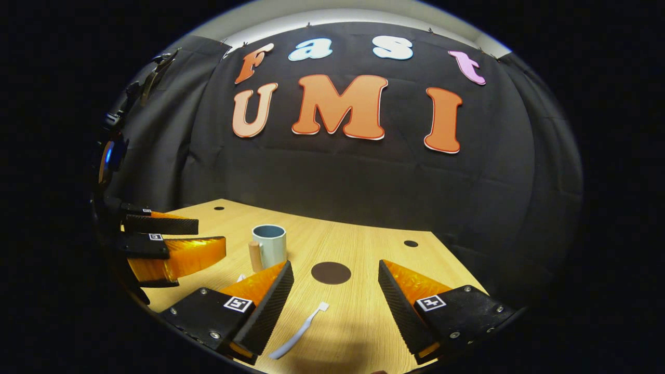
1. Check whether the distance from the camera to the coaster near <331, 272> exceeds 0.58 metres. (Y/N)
N
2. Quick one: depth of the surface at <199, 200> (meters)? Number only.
0.83
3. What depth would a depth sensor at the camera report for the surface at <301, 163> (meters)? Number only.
0.66
